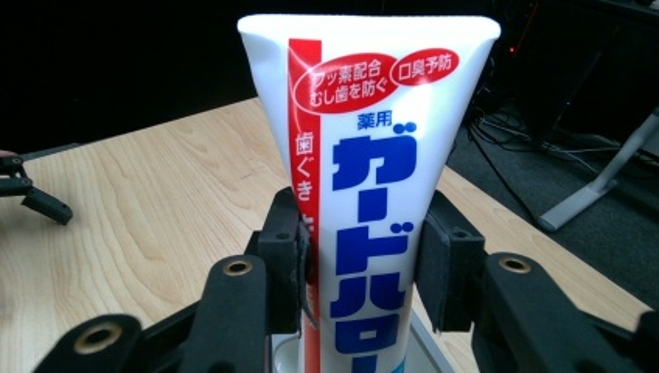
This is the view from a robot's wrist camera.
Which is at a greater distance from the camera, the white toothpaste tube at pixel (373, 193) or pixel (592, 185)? pixel (592, 185)
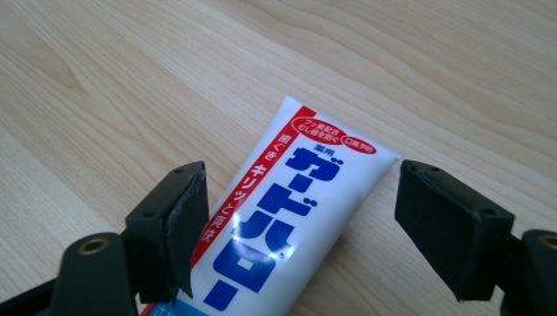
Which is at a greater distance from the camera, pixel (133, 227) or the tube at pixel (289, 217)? the tube at pixel (289, 217)
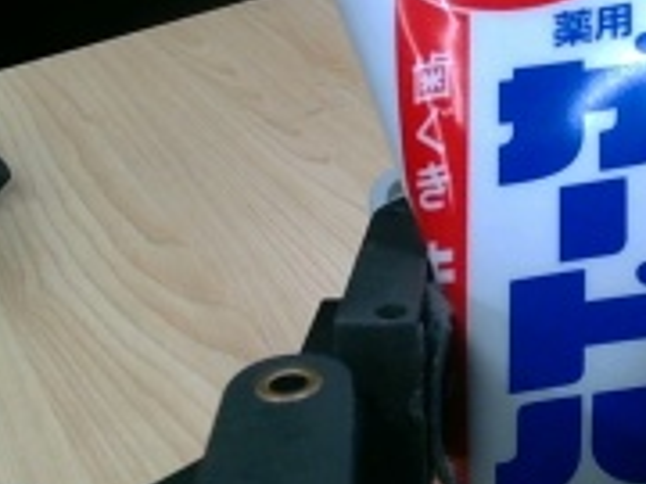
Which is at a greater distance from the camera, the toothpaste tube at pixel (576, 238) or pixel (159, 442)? pixel (159, 442)
